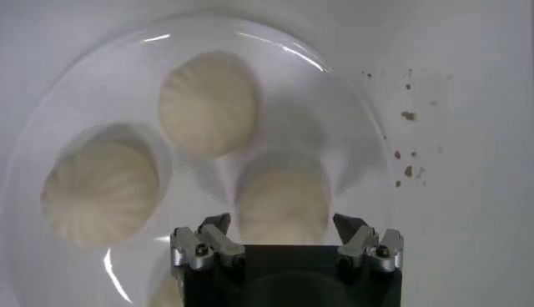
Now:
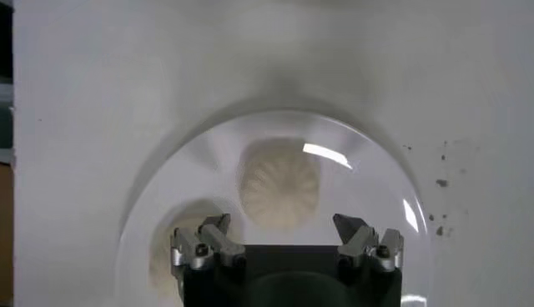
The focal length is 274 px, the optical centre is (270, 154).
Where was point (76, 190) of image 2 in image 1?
out of view
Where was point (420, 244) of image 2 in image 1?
[384, 184]
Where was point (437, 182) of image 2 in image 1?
[403, 114]
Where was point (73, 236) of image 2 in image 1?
out of view
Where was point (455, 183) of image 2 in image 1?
[423, 117]
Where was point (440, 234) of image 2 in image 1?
[409, 174]
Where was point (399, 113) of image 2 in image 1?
[354, 35]
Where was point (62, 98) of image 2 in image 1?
out of view
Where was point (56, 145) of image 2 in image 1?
out of view
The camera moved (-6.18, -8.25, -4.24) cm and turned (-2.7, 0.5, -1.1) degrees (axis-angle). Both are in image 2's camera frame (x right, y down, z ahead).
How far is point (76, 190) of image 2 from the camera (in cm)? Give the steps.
Same point in image 1: out of view, so can't triangulate
Estimated depth ≈ 26.3 cm
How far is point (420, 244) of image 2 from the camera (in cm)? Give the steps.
Same point in image 1: (384, 184)
Lens distortion: small
Corrected for the turn = (384, 184) rotated by (2.7, -0.5, 1.1) degrees = (380, 173)
Parallax in y = 173 - 244 = -71 px
Pixels from centre = 173 - 154 = 19 px
Depth = (focal length × move down - pixels from centre × move ahead) / parallax = (274 × (-8.25) - 19 × (-4.24)) / (-71) = (-2260.5 - (-80.56)) / (-71) = -2179.94 / (-71) = 30.7 cm
